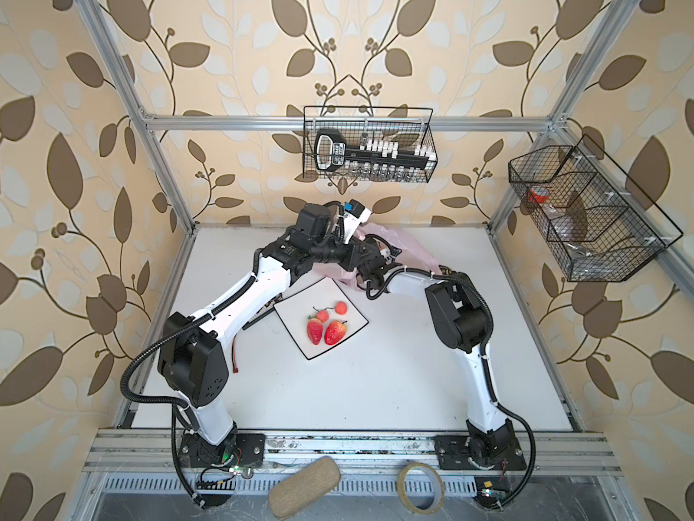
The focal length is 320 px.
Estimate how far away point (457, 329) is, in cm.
59.4
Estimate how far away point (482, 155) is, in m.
1.031
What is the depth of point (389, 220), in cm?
124.2
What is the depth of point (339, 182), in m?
1.118
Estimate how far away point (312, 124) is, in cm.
92.0
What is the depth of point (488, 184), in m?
1.112
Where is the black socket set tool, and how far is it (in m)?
(332, 151), 0.859 m
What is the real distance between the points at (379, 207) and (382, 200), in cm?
3.6
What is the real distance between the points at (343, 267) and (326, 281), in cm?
34.8
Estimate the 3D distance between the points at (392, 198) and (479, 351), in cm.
68.9
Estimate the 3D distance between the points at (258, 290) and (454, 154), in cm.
82.6
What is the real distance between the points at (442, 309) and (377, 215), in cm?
65.9
